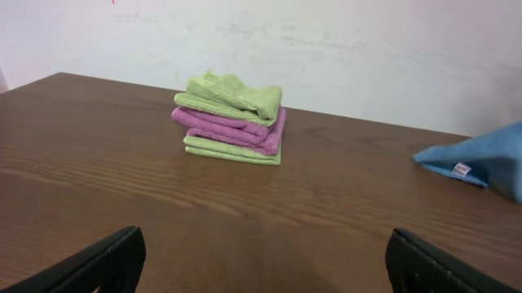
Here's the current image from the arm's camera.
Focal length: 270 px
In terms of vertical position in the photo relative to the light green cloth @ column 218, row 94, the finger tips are further down.
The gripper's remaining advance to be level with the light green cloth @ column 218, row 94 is 31.2 centimeters.
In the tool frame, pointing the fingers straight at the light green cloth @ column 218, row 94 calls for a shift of 6.6 centimeters left and 3.0 centimeters down.
